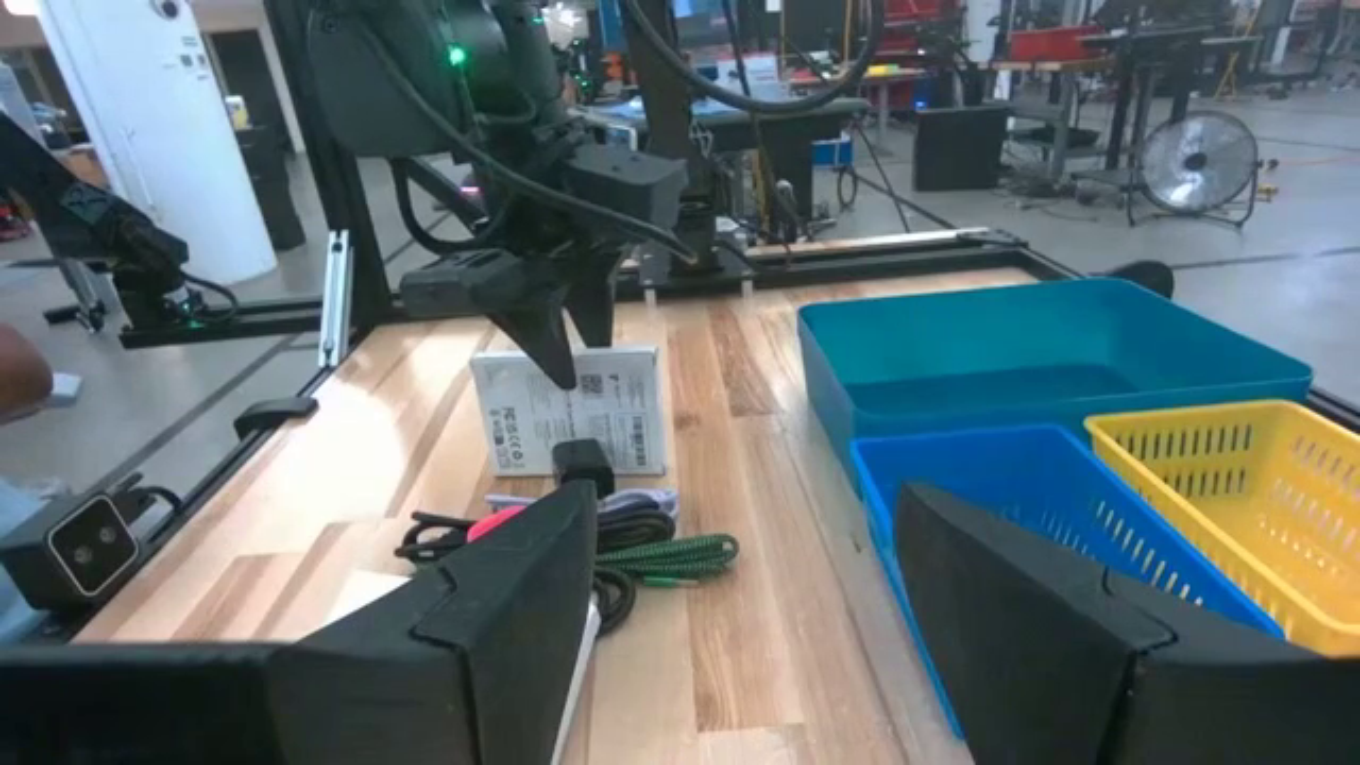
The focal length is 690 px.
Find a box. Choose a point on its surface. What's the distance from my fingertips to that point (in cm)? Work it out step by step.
Where the fingertips would meet: at (752, 505), depth ≈ 10.9 cm
Box: at (540, 415), depth ≈ 44.5 cm
Forward = object depth − fingertip depth = 44.5 − 10.9 = 33.6 cm
Right of the fingertips ≈ -10.3 cm
Down from the fingertips ≈ -0.1 cm
Distance = √(forward² + right² + down²) = √(33.6² + (-10.3)² + (-0.1)²) = 35.1 cm
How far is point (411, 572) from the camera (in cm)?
38.4
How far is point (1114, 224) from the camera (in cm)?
375.4
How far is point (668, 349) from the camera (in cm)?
64.4
